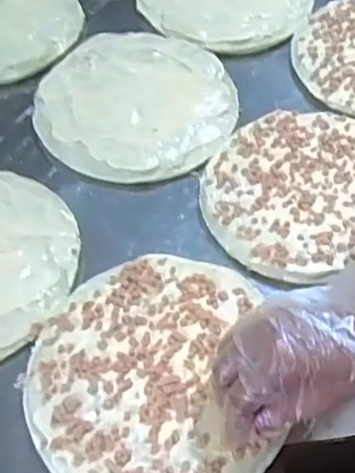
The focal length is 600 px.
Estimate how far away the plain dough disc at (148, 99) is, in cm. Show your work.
Opposite edges: (33, 108), (239, 108)
Real span ≈ 21.0 cm
Span in the image = 239 - 33 = 206 px
Distance = focal length · real span / span in the image = 600 · 21.0 / 206 = 61.2 cm
